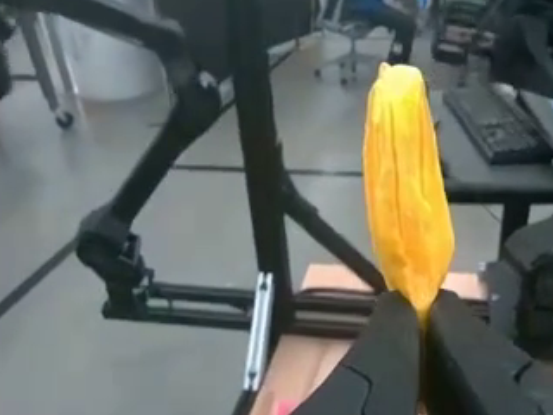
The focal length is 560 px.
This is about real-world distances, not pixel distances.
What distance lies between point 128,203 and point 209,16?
3.863m

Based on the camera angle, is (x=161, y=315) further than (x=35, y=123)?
No

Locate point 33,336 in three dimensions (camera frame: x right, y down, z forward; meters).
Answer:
(-0.898, 0.486, 2.253)

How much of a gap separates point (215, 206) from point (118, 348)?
3.472 ft

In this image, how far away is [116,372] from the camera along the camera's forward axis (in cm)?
202.1

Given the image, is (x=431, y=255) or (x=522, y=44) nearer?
(x=431, y=255)

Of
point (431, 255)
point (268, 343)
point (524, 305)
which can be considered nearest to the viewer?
point (431, 255)

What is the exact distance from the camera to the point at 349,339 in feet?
2.607

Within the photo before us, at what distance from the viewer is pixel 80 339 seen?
2208 mm

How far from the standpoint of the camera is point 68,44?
4.440m

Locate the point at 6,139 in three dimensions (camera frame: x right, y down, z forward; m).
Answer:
(-1.849, -0.472, 4.213)

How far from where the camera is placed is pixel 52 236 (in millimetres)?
2931

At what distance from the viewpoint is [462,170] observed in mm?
1085

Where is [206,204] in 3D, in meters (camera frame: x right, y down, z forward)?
(-0.354, -0.012, 3.057)

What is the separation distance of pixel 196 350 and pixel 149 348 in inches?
6.91

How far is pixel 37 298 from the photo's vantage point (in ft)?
8.145

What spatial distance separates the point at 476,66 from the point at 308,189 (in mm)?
2657

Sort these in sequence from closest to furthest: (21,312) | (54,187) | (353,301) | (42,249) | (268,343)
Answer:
(268,343)
(353,301)
(21,312)
(42,249)
(54,187)

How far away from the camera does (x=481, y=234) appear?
2.370 m

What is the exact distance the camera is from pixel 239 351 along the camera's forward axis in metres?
2.039

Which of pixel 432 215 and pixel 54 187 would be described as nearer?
pixel 432 215

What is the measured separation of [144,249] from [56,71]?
238.3 cm

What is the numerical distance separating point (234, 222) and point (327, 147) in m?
1.009
